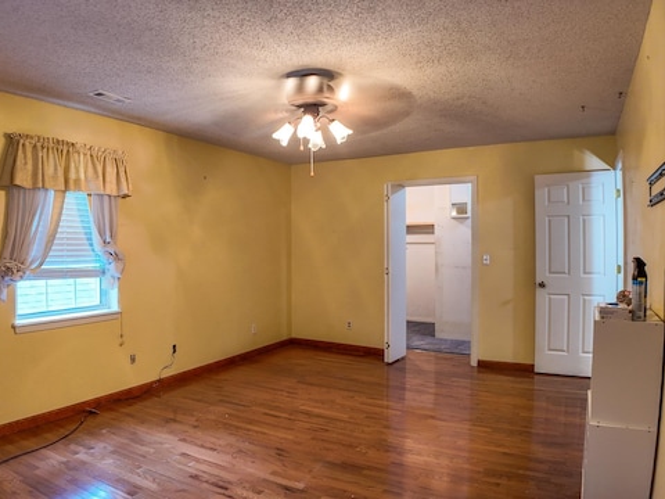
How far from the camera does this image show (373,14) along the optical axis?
2.29 metres

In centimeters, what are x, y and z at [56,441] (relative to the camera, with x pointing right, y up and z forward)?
(-199, -138, 312)

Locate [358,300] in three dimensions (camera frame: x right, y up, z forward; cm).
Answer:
(32, -67, 612)

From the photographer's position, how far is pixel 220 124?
4.21 meters

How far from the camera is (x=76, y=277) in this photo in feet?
12.3

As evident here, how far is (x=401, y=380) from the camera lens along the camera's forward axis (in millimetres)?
4898

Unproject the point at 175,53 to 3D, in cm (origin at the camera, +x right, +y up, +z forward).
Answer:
(-93, 116, 263)

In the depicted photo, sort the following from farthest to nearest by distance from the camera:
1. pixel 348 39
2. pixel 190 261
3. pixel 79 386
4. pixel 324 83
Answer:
1. pixel 190 261
2. pixel 79 386
3. pixel 324 83
4. pixel 348 39

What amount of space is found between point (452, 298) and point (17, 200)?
5991 mm

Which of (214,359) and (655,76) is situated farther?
(214,359)

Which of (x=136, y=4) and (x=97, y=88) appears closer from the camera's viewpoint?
(x=136, y=4)

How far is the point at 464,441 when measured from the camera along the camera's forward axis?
3382 millimetres

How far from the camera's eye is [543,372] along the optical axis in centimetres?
518

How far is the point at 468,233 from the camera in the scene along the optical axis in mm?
7440

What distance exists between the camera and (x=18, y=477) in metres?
2.60

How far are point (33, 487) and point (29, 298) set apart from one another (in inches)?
59.4

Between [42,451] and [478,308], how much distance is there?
4506 millimetres

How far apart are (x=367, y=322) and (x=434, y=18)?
4.24 metres

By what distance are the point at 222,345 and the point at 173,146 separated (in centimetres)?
232

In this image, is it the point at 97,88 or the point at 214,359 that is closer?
the point at 97,88

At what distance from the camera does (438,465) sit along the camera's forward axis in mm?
3002

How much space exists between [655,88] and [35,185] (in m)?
3.93

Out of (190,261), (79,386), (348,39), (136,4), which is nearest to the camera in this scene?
(136,4)
